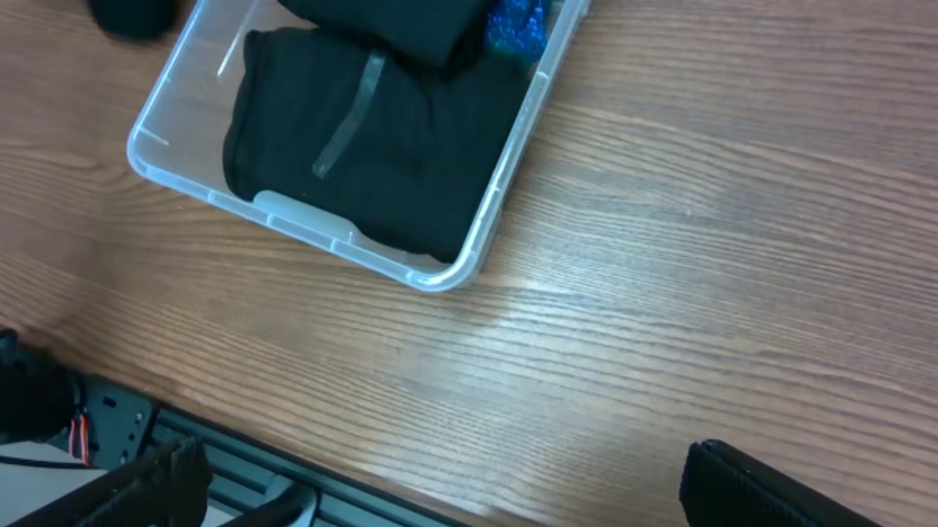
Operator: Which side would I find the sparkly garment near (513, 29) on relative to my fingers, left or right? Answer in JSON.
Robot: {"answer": "right"}
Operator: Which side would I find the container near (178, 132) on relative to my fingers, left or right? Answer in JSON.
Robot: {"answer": "left"}
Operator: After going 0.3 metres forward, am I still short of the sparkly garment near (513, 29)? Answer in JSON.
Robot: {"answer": true}
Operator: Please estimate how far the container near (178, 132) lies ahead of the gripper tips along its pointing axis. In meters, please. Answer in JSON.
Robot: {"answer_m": 0.336}
